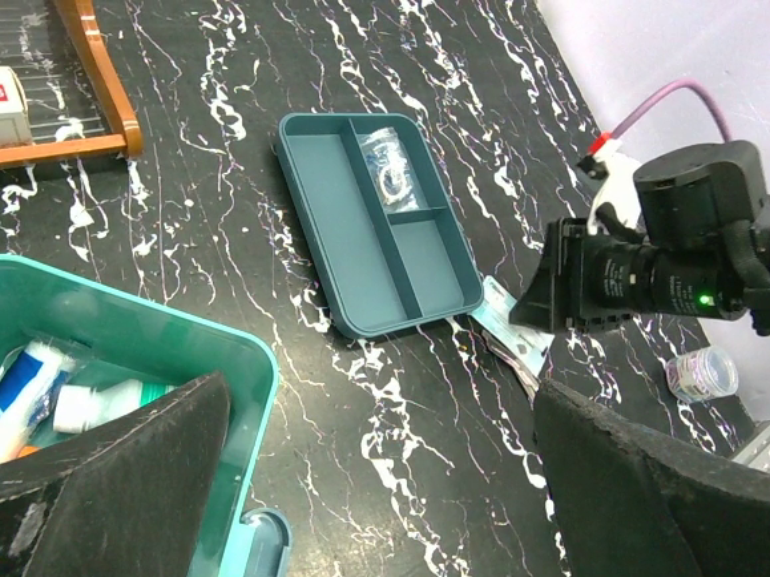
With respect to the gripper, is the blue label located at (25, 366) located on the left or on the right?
left
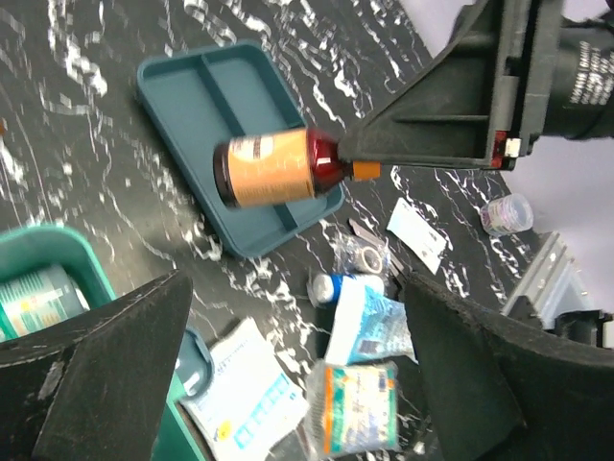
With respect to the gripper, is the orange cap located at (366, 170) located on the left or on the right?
right
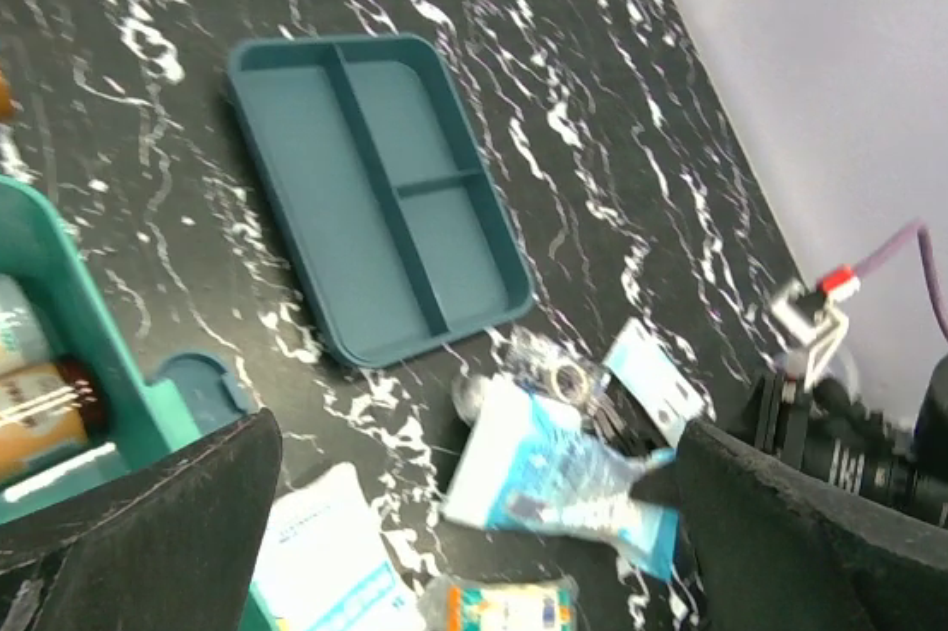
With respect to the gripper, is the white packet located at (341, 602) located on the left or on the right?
left
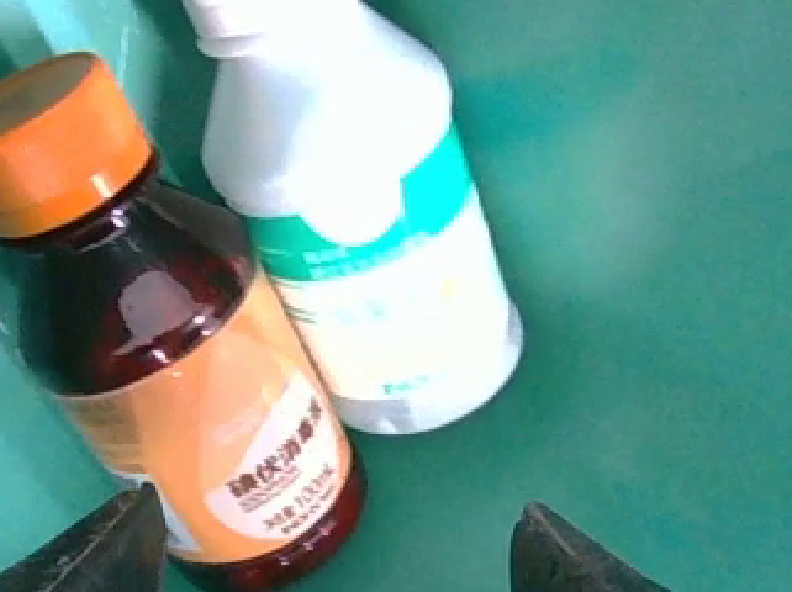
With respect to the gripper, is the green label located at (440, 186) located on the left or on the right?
right
